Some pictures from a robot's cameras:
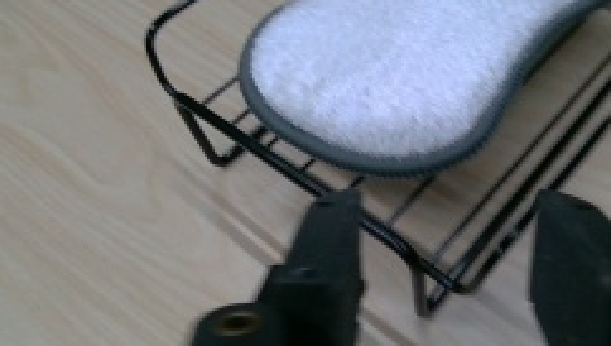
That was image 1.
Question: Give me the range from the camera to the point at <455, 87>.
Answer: It's about 16.0 centimetres away.

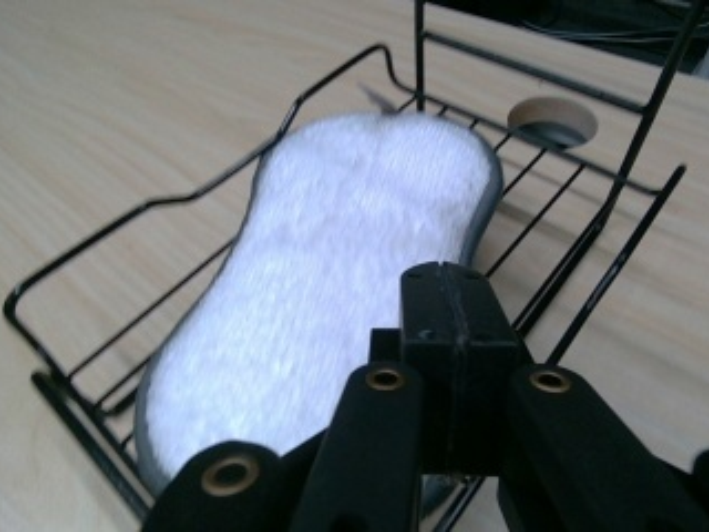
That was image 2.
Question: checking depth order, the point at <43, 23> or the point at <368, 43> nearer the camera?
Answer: The point at <368, 43> is in front.

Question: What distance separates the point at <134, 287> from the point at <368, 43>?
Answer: About 22.5 centimetres, straight-line.

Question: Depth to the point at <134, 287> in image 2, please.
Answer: It's 22.8 centimetres away.

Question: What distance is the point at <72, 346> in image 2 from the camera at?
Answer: Depth: 21.3 centimetres.

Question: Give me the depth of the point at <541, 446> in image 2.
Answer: Around 5.9 centimetres.

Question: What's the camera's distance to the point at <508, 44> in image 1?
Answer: 16.7 centimetres.

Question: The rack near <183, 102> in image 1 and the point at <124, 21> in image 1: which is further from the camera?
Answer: It's the point at <124, 21> in image 1.

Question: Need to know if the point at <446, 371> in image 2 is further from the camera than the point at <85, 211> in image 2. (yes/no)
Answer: no

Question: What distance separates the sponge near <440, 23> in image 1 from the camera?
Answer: The camera is 17.7 centimetres from the sponge near <440, 23> in image 1.

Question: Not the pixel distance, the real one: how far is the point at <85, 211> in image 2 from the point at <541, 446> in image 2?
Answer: It's about 26.9 centimetres.

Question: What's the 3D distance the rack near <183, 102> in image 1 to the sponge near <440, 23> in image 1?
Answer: 9.3 centimetres or so.

